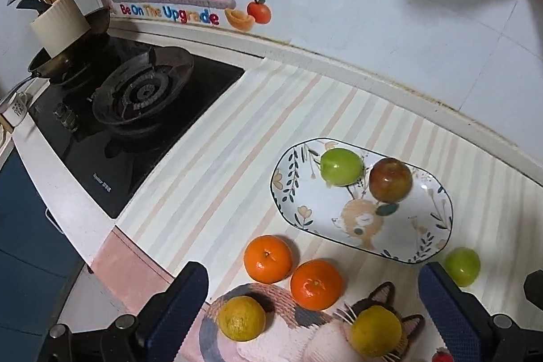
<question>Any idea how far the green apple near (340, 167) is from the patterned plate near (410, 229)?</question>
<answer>About 14.0 cm.</answer>
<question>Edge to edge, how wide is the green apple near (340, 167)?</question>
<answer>About 6.1 cm.</answer>
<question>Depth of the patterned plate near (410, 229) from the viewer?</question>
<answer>About 38.4 cm.</answer>
